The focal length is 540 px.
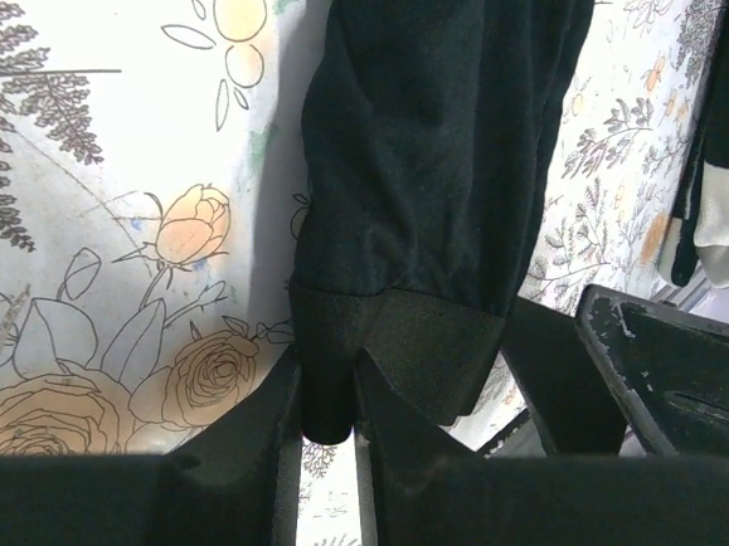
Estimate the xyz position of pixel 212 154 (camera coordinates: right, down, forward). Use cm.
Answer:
(-3.2, -2.5, 11.2)

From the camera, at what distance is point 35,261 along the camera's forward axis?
92 millimetres

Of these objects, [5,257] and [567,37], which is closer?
[5,257]

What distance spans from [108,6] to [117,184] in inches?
1.18

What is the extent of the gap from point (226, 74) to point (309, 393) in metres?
0.08

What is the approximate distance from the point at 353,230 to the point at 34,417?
0.08 m

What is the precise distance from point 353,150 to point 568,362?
14.6 centimetres

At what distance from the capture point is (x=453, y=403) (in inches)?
6.95

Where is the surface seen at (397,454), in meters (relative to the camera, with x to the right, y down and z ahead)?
(0.005, 0.026, 0.076)

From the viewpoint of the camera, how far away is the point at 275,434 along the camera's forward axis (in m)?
0.09

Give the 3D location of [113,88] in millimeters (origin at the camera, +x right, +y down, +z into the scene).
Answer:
(-44, -32, 93)

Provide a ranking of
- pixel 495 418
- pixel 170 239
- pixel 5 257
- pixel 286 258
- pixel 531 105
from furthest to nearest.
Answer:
pixel 495 418 → pixel 531 105 → pixel 286 258 → pixel 170 239 → pixel 5 257

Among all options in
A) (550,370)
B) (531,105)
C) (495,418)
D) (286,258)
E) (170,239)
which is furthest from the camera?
(495,418)

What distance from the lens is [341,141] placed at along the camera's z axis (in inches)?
4.98

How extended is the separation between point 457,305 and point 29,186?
118 mm

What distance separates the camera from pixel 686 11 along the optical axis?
0.30 meters

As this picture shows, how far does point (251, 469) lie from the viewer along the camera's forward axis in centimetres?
6.7

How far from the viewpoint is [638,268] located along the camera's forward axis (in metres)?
0.40

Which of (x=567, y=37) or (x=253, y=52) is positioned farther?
(x=567, y=37)

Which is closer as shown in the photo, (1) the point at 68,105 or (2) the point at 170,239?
(1) the point at 68,105

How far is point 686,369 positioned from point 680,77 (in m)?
0.25

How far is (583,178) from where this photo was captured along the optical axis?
0.27 m

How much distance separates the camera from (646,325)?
152 millimetres
